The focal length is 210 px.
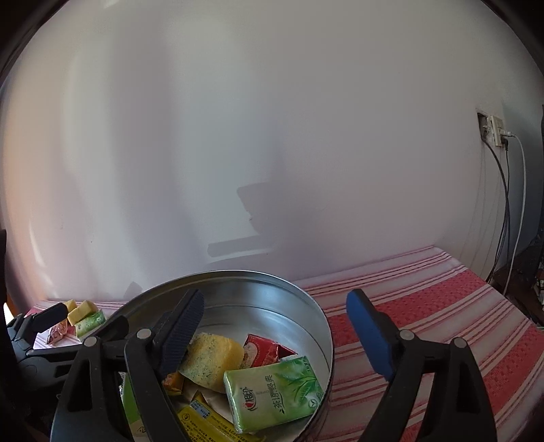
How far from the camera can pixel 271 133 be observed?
0.939 ft

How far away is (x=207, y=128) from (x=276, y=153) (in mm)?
113

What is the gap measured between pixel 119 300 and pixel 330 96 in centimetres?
59.0

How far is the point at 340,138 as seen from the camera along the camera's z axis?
0.291 meters

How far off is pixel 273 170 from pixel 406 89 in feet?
0.988

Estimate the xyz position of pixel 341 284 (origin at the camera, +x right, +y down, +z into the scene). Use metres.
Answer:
(0.122, 0.088, 0.339)

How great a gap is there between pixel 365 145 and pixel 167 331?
1.147 feet

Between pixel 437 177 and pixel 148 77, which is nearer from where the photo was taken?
pixel 148 77

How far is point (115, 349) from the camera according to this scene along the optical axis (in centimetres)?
6.0

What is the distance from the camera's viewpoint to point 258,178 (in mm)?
310

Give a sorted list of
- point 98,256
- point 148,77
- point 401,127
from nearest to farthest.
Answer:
point 148,77 < point 401,127 < point 98,256

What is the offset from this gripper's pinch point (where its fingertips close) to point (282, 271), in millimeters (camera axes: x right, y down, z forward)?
(21, 30, 238)

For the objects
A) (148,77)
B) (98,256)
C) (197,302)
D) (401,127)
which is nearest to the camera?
(197,302)

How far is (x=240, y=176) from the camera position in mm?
308

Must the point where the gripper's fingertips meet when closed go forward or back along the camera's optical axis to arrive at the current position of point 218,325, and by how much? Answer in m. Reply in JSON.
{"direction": "forward", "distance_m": 0.126}

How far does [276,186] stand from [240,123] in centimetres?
11.2

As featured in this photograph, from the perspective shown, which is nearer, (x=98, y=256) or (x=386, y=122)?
(x=386, y=122)

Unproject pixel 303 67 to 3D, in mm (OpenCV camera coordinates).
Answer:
(51, -256, 246)

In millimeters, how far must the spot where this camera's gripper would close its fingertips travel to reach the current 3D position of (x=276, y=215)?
212

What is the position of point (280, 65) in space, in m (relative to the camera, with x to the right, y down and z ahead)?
(0.016, -0.256, 0.244)

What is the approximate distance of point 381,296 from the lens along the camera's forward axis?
28.3 cm

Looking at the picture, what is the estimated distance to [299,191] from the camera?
319 mm

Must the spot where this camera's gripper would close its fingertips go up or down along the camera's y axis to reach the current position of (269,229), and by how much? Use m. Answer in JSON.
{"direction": "up", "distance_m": 0.043}

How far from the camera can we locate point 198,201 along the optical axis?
31.8cm

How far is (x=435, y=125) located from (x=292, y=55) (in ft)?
0.996

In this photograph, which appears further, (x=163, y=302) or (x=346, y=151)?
(x=346, y=151)

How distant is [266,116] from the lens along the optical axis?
276 mm
